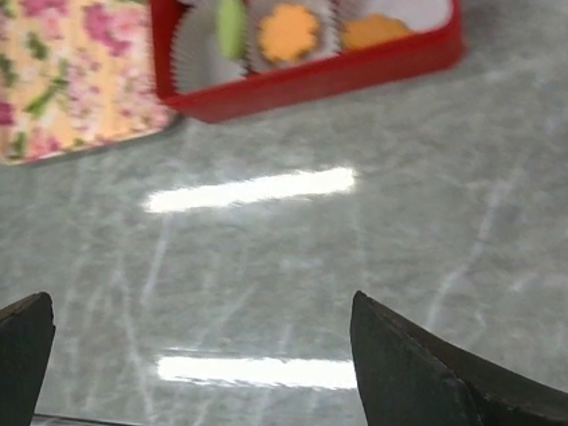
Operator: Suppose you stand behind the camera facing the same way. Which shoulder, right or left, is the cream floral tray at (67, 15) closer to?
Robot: left
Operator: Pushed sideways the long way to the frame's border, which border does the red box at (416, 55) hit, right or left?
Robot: left
